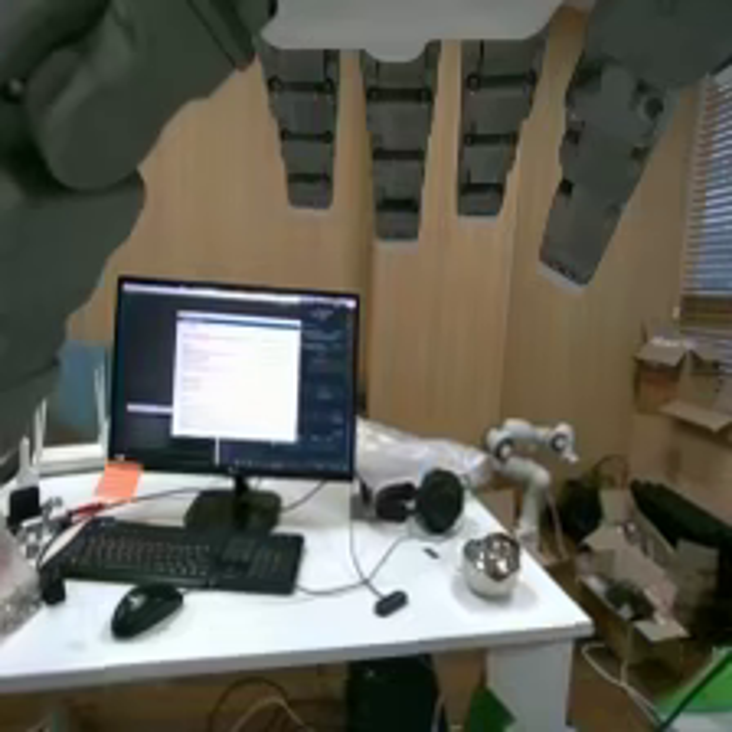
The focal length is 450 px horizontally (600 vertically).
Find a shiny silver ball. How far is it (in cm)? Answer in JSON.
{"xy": [488, 563], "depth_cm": 84.7}
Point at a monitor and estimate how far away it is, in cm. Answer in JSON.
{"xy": [236, 383], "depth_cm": 100.8}
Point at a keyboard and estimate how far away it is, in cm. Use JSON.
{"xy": [184, 557], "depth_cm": 84.2}
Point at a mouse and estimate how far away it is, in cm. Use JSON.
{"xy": [148, 609], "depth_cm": 69.0}
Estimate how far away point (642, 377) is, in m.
3.031
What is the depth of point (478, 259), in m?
2.521
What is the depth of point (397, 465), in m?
1.140
